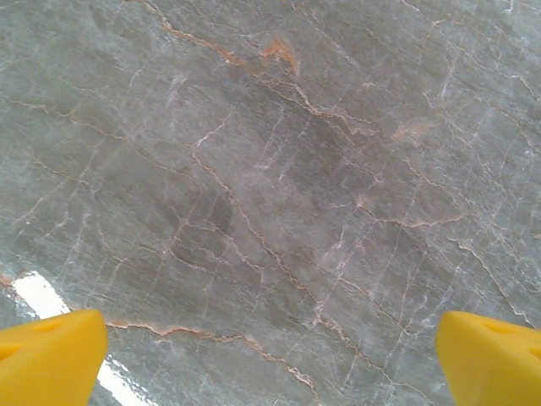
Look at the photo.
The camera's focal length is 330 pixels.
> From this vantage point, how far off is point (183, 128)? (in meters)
0.146 m
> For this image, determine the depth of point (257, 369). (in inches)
5.9 in
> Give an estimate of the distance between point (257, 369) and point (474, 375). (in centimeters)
9.5 cm
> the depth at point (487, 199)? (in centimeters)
17.5 cm
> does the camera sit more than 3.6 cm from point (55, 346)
yes
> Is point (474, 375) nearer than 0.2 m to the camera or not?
yes
